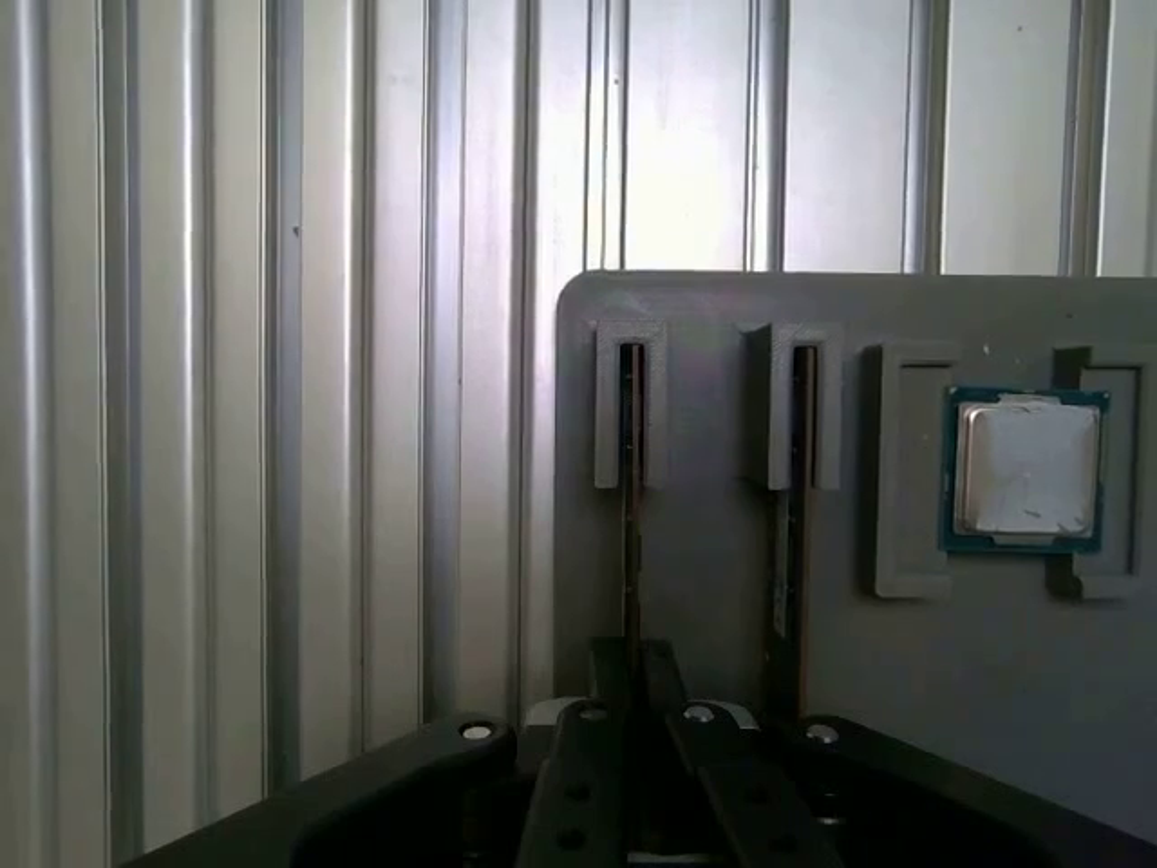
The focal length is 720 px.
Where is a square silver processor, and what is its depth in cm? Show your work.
Location: (1031, 447)
Endpoints: (956, 463), (1097, 468)
Size in pixels = √((1097 - 956)² + (468 - 463)²) = 141 px
Physical size ≈ 3.2 cm
Distance from the camera = focal length × physical size / size in pixels = 720 × 3.2 / 141 = 16.3 cm
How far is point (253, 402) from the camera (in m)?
0.175
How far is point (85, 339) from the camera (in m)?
0.174
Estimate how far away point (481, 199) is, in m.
0.173
